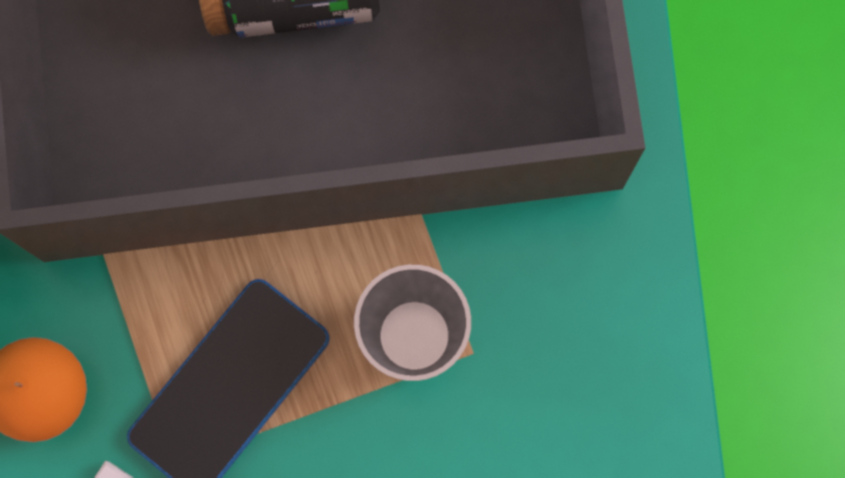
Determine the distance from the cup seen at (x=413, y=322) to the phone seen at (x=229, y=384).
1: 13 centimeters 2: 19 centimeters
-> 1
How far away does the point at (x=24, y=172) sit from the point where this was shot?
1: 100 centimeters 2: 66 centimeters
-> 1
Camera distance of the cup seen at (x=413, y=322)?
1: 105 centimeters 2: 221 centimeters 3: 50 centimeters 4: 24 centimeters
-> 1
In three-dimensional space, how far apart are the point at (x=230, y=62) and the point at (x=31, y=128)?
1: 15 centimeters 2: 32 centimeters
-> 1
